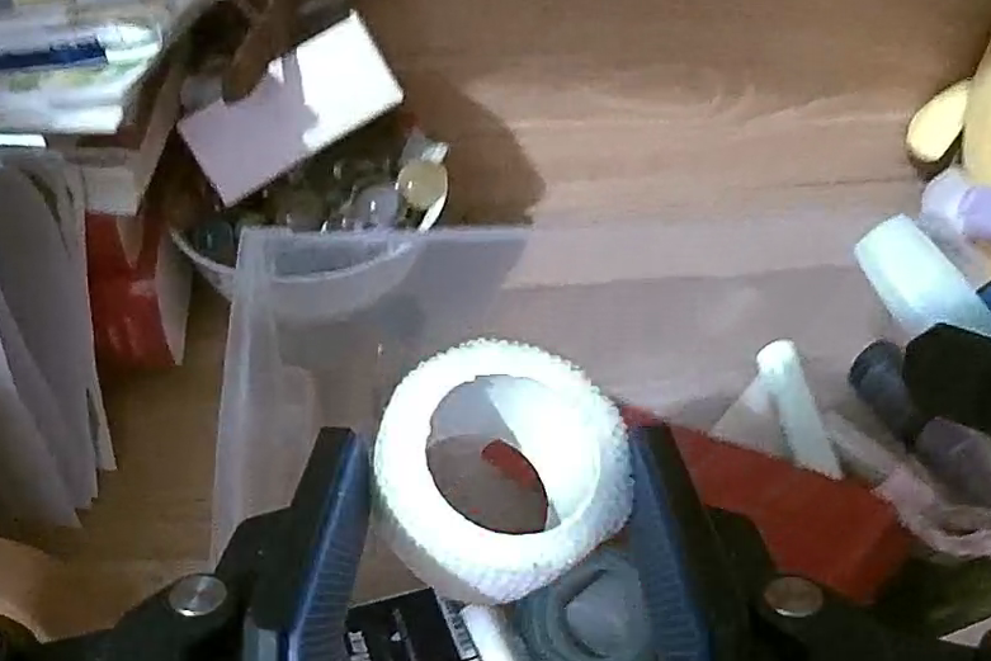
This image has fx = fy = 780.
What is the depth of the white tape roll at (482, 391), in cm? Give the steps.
Physical span ≈ 3.8 cm
Edge pixels: (423, 363), (568, 569)
Span in pixels = √((568 - 423)² + (569 - 363)²) = 252 px
Distance from the camera = focal length · physical span / span in pixels = 780 · 3.8 / 252 = 11.8 cm
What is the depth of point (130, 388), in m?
0.270
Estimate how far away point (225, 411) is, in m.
0.175
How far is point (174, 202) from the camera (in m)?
0.262
